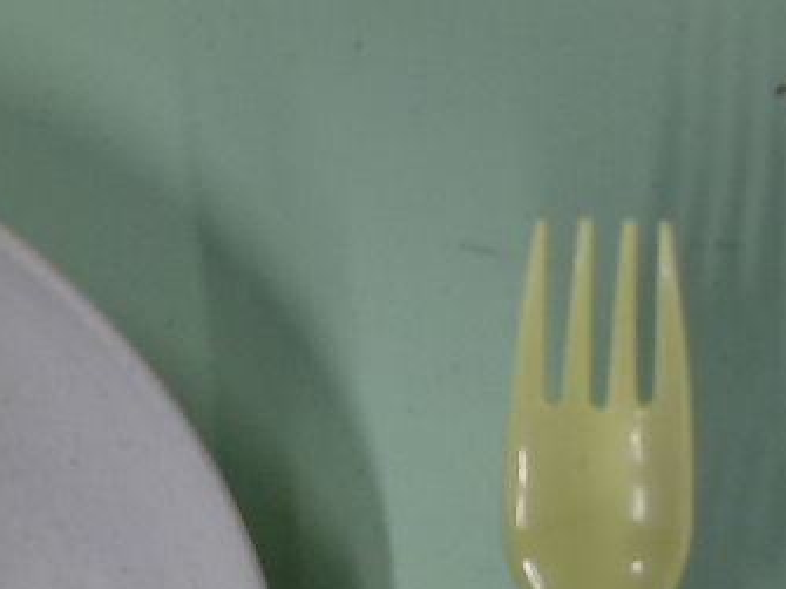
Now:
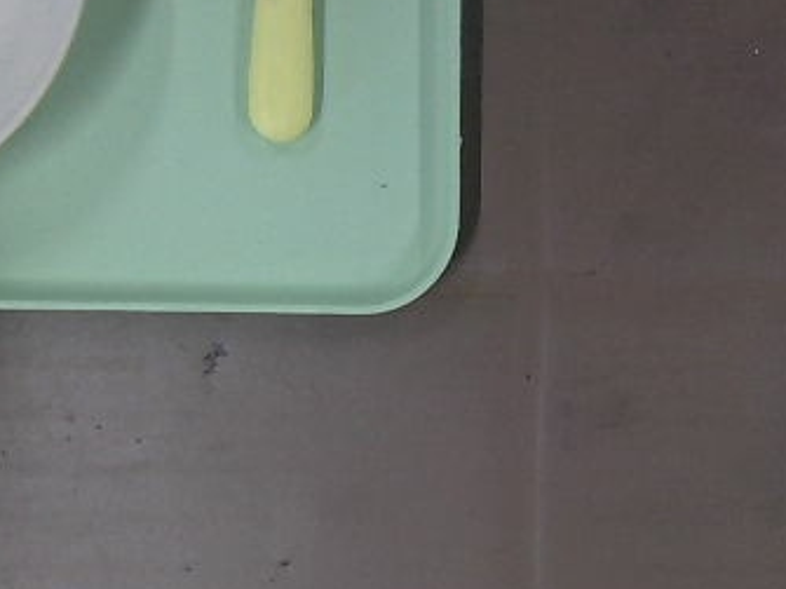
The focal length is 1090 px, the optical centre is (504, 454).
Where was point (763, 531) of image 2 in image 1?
out of view
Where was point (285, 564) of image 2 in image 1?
out of view
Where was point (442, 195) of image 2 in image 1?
out of view
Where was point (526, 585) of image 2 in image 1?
out of view
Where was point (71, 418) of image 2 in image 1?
out of view
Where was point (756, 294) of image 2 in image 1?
out of view
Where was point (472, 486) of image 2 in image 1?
out of view
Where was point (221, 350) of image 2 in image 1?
out of view
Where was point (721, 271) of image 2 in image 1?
out of view
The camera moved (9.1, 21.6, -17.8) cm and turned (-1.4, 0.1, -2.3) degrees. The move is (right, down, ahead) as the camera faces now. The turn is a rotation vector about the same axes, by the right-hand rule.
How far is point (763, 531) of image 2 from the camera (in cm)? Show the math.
In image 1: out of view, so can't triangulate
Depth by eye ≈ 42.7 cm
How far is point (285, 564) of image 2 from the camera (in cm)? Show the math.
In image 1: out of view, so can't triangulate
Depth by eye ≈ 42.1 cm
